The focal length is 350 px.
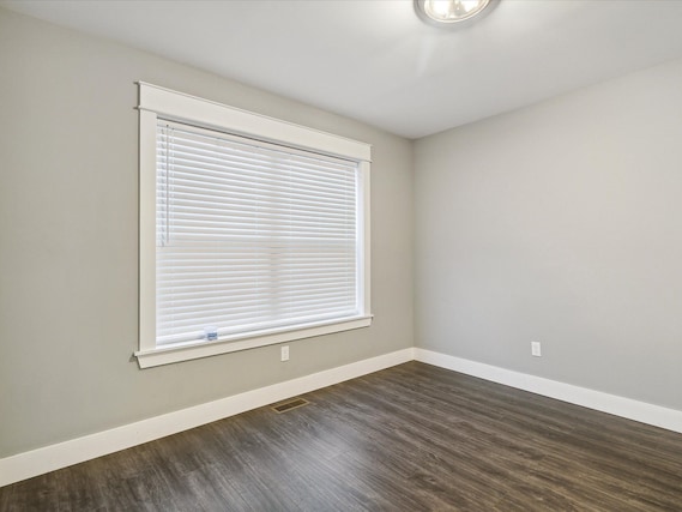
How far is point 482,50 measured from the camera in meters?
2.25

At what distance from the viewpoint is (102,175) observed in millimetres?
2216

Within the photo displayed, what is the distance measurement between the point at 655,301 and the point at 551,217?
94 centimetres

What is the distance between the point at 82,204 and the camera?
2.16 metres

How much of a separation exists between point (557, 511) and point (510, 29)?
101 inches

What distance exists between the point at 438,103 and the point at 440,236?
54.0 inches

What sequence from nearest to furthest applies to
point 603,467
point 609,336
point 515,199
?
point 603,467 < point 609,336 < point 515,199

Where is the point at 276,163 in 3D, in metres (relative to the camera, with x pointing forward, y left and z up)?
(3.02, 0.54, 0.78)

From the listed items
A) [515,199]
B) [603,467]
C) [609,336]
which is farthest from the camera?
[515,199]

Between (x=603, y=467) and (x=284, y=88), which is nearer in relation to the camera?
(x=603, y=467)

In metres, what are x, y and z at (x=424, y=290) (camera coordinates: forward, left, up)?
(3.97, -0.96, -0.40)

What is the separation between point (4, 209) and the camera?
1.95m

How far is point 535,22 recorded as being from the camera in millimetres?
1959

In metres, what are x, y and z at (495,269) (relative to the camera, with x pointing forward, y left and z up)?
(3.32, -1.49, -0.13)

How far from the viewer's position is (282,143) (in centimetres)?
301

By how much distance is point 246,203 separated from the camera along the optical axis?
2.83 meters

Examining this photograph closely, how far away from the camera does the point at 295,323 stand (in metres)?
3.16

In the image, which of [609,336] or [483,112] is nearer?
[609,336]

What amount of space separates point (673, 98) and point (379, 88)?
80.3 inches

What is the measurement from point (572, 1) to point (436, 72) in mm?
904

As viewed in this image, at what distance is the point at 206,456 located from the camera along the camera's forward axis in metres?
2.16

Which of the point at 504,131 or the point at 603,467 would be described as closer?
the point at 603,467

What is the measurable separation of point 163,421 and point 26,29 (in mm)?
2429
